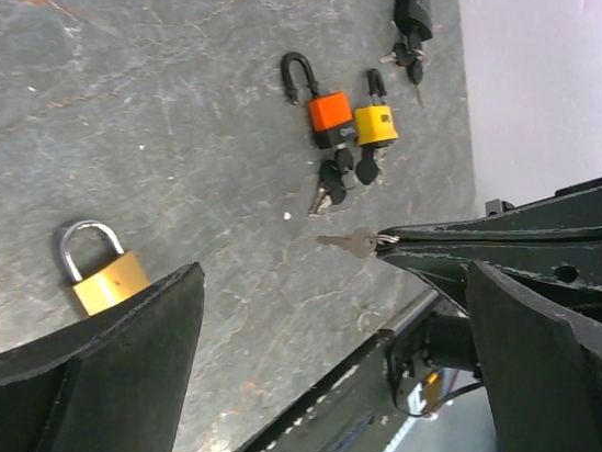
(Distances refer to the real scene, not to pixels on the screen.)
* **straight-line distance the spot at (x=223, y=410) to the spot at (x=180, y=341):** 23.1 centimetres
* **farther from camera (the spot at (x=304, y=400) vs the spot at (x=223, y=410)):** the spot at (x=304, y=400)
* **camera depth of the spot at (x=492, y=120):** 74.7 centimetres
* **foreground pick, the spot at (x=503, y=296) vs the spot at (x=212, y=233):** the spot at (x=503, y=296)
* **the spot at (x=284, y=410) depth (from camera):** 39.5 centimetres
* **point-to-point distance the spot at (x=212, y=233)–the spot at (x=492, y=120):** 58.9 centimetres
